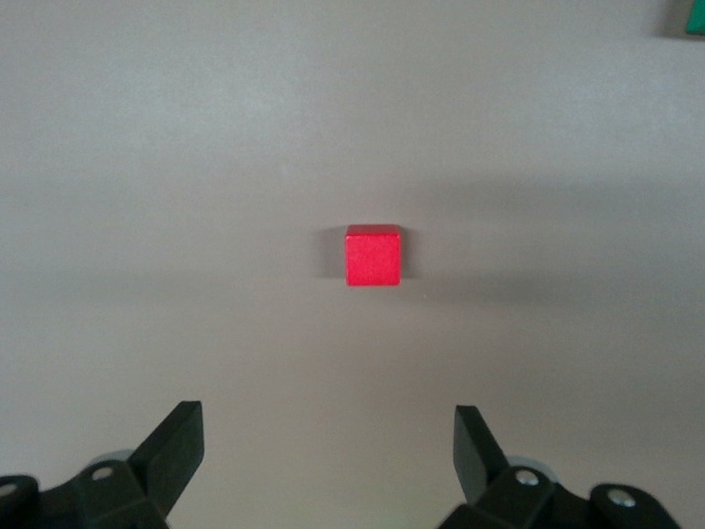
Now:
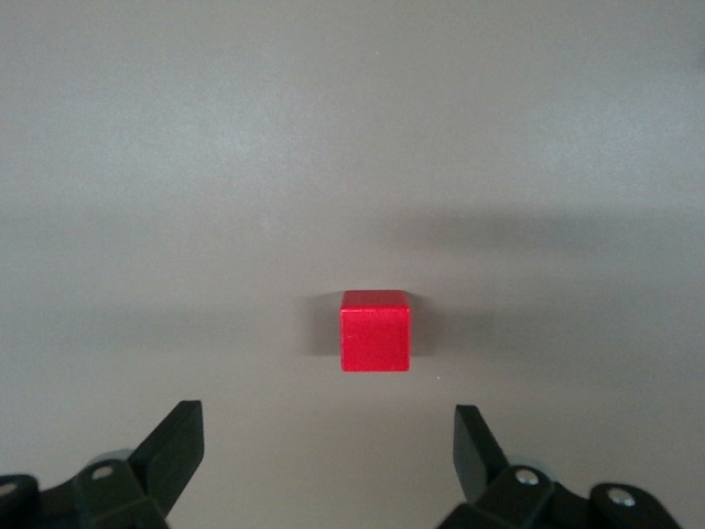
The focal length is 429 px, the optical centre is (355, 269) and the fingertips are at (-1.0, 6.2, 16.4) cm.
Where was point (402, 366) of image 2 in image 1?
[394, 281]
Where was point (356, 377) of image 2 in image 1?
[357, 291]
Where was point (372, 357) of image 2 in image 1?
[370, 274]
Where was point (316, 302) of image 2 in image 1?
[325, 234]
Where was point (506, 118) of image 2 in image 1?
[482, 80]
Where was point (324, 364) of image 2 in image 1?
[331, 284]
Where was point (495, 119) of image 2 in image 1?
[472, 81]
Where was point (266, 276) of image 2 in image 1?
[284, 213]
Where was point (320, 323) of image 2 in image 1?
[328, 251]
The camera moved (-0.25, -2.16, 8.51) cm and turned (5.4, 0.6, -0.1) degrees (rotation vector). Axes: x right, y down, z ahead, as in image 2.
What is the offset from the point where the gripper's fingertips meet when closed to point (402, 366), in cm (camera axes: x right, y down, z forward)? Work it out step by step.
In image 1: (394, 281)
Lens distortion: small
Without the rotation = (394, 281) rotated by (-5.4, -0.6, 0.1) degrees = (390, 322)
Shift in y = 322 - 366 = -44 px
Pixels from centre = 322 - 269 = 53 px
Depth = (focal length * move down - pixels from centre * move ahead) / shift = (429 * (-2.16) - 53 * 8.51) / (-44) = (-926.64 - 451.03) / (-44) = -1377.67 / (-44) = 31.3 cm
Right of the camera = (x - centre x) * depth / focal length = (402 - 355) * 31.3 / 429 = 3.4 cm
Down from the camera = (y - centre y) * depth / focal length = (366 - 269) * 31.3 / 429 = 7.1 cm
Offset = (right, down, depth) - fingertips = (3.4, 7.1, 31.3) - (-1.0, 6.2, 16.4) = (4.4, 0.9, 14.9) cm
Would closing now pinch that exact spot? no
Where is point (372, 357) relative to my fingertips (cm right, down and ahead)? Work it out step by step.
In image 1: (370, 274)
Lens distortion: small
Without the rotation = (370, 274) rotated by (-5.4, -0.6, 0.1) degrees = (366, 315)
Shift in y = 315 - 357 = -42 px
Pixels from centre = 315 - 269 = 46 px
Depth = (focal length * move down - pixels from centre * move ahead) / shift = (429 * (-2.16) - 46 * 8.51) / (-42) = (-926.64 - 391.46) / (-42) = -1318.1 / (-42) = 31.4 cm
Right of the camera = (x - centre x) * depth / focal length = (372 - 355) * 31.4 / 429 = 1.2 cm
Down from the camera = (y - centre y) * depth / focal length = (357 - 269) * 31.4 / 429 = 6.4 cm
Offset = (right, down, depth) - fingertips = (1.2, 6.4, 31.4) - (-1.0, 6.2, 16.4) = (2.2, 0.2, 15.0) cm
Would closing now pinch that exact spot? no
